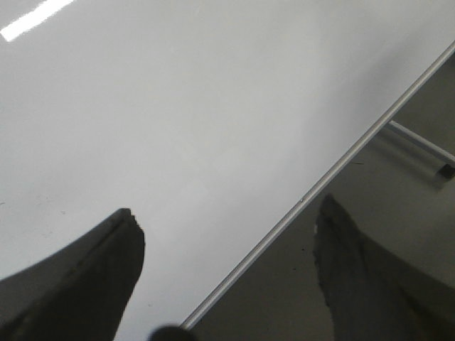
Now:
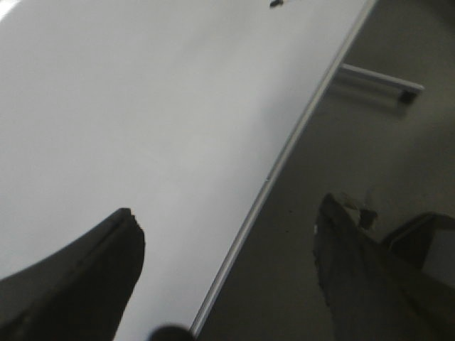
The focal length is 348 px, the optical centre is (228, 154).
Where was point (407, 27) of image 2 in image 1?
out of view
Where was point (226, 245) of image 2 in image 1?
[243, 252]
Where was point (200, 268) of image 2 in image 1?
[213, 265]
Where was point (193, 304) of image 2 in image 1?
[198, 297]
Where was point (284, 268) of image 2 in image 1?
[280, 303]
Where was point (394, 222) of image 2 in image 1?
hidden
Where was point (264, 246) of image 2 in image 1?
[266, 276]
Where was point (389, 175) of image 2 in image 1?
[410, 242]
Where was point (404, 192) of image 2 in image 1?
[421, 264]
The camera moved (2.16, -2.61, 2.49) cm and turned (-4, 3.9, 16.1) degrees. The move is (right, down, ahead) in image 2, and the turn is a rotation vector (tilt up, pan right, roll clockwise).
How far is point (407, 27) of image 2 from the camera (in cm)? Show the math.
Match in image 1: out of view, so can't triangulate
Depth by eye ≈ 133.3 cm
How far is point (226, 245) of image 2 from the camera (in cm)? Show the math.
Match in image 1: (243, 252)
Lens distortion: small
Without the rotation = (243, 252) rotated by (4, -3.9, -16.1) degrees = (242, 222)
Parallax in y = 222 − 245 = -23 px
Pixels from centre = 222 − 154 = 68 px
Depth = (focal length × move down − pixels from centre × move ahead) / parallax = (348 × (-2.61) − 68 × 2.49) / (-23) = (-908.28 − 169.32) / (-23) = -1077.6 / (-23) = 46.9 cm
